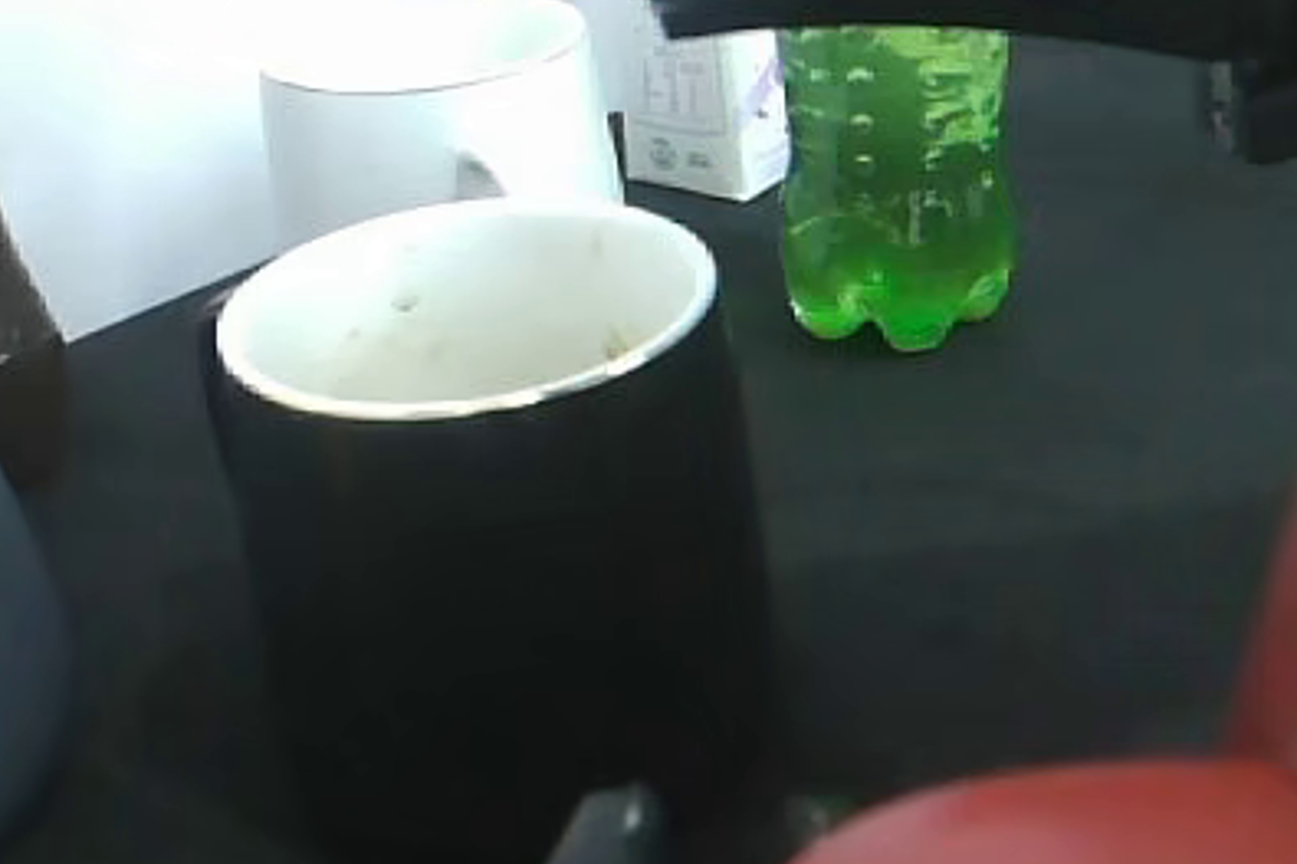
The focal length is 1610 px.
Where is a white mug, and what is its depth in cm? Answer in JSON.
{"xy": [435, 90], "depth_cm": 35.8}
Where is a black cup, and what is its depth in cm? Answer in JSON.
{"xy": [490, 537], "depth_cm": 23.0}
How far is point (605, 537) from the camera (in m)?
0.236
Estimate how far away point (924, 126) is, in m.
0.387
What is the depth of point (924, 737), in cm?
27.6
